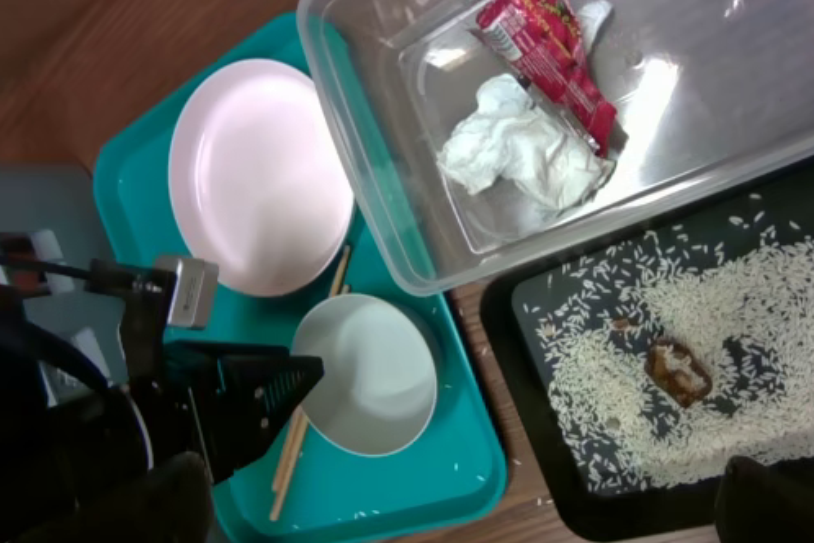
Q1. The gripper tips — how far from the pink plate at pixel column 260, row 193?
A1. 15.9 in

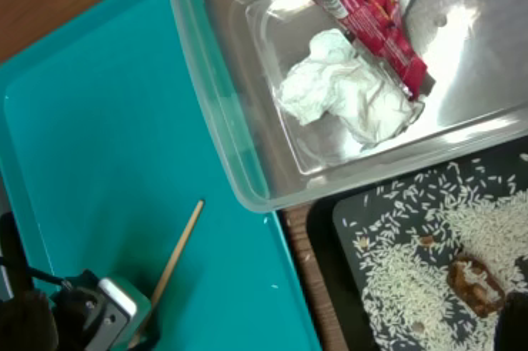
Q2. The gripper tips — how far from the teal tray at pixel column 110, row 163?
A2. 16.4 in

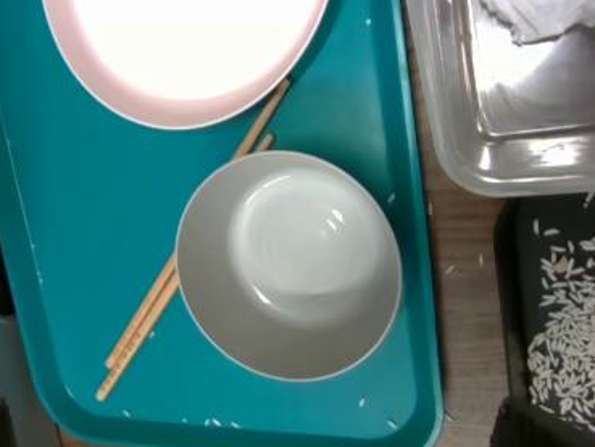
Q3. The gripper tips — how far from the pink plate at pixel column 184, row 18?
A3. 10.5 in

